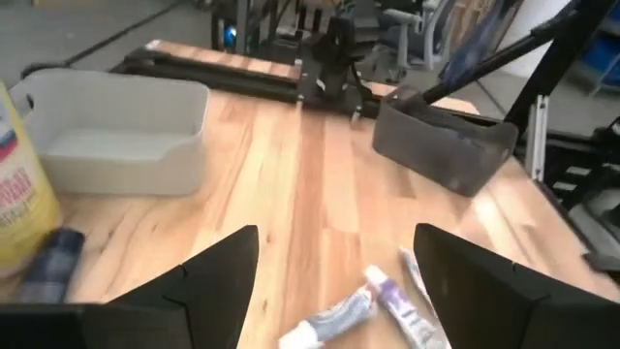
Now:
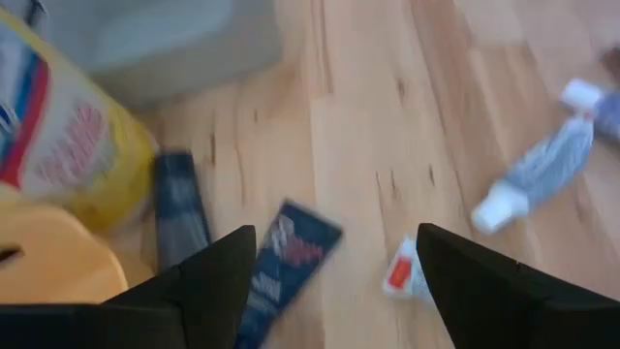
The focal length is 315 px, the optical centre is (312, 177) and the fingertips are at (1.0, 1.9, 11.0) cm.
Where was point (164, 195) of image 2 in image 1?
[41, 262]
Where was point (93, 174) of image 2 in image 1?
out of view
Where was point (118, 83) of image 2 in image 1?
[57, 170]
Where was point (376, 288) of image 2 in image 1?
out of view
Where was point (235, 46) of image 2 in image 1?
[162, 175]
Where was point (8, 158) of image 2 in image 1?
out of view
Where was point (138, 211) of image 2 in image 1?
[10, 270]
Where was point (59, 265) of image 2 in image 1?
out of view
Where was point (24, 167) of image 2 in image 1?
out of view
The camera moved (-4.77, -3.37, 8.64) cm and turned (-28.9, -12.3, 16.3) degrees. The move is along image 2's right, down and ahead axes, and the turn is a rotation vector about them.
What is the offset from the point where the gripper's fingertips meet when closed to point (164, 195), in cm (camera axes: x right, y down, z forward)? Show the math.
In image 1: (41, 262)
Lens distortion: small
Without the rotation = (41, 262) rotated by (28.9, 12.3, -16.3) degrees = (158, 153)
Parallax in y = 153 - 195 = -42 px
Pixels from centre = 153 - 177 = -24 px
Depth = (focal length * move down - pixels from centre * move ahead) / parallax = (315 * (-3.37) - (-24) * 8.64) / (-42) = (-1061.55 - (-207.36)) / (-42) = -854.19 / (-42) = 20.3 cm
Right of the camera = (x - centre x) * depth / focal length = (164 - 312) * 20.3 / 315 = -9.5 cm
Down from the camera = (y - centre y) * depth / focal length = (195 - 177) * 20.3 / 315 = 1.2 cm
From the fingertips = (right, down, depth) - fingertips = (-9.5, 1.2, 20.3) - (1.0, 1.9, 11.0) = (-10.5, -0.7, 9.3) cm
Between the fingers? no
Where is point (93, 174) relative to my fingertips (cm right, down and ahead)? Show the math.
In image 1: out of view, so can't triangulate
Depth by eye ~ 18.2 cm
Right of the camera = (x - centre x) * depth / focal length = (93 - 312) * 18.2 / 315 = -12.7 cm
Down from the camera = (y - centre y) * depth / focal length = (174 - 177) * 18.2 / 315 = -0.2 cm
From the fingertips = (right, down, depth) - fingertips = (-12.7, -0.2, 18.2) - (1.0, 1.9, 11.0) = (-13.7, -2.1, 7.2) cm
Between the fingers? no
